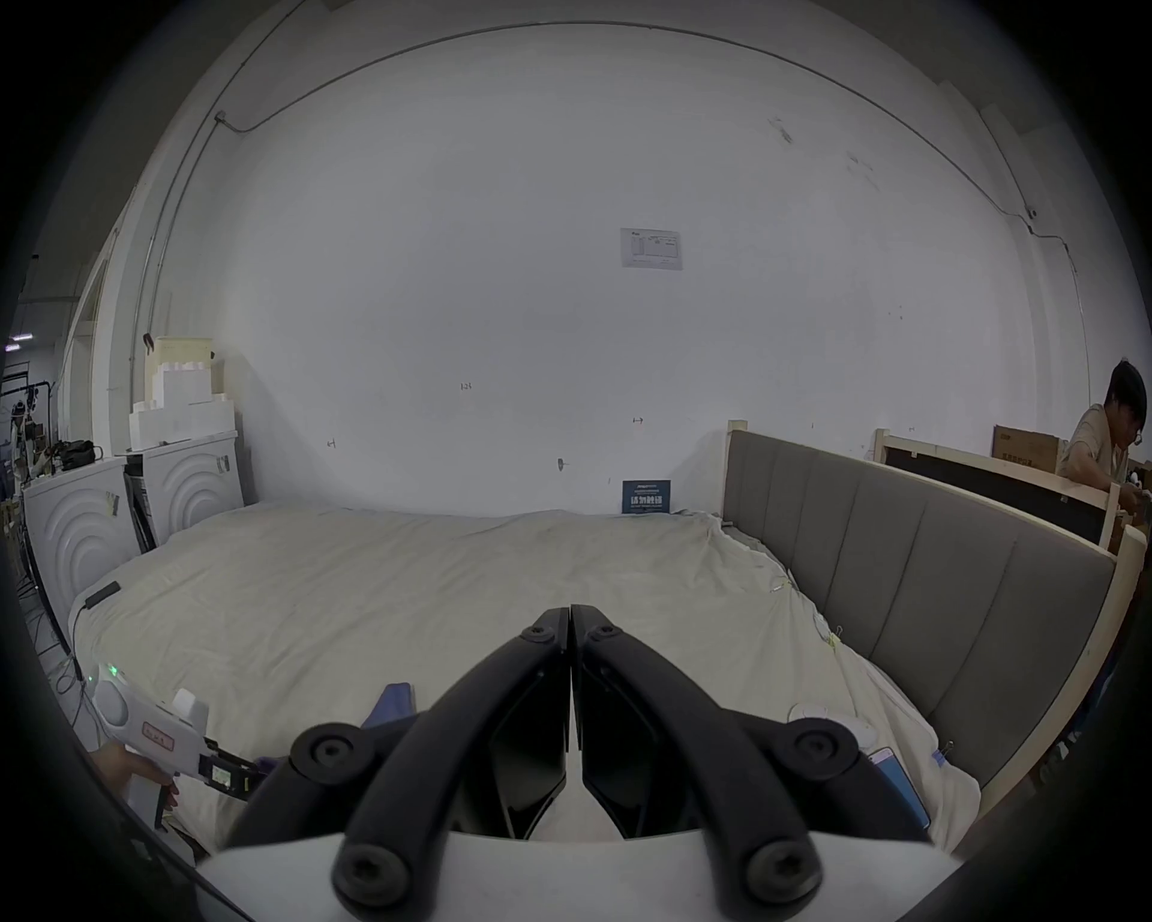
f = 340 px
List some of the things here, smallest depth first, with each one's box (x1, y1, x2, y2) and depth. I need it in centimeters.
1. blue fabric item: [254, 682, 416, 774]; 36.5 cm
2. dark blue sign: [622, 480, 670, 514]; 123.9 cm

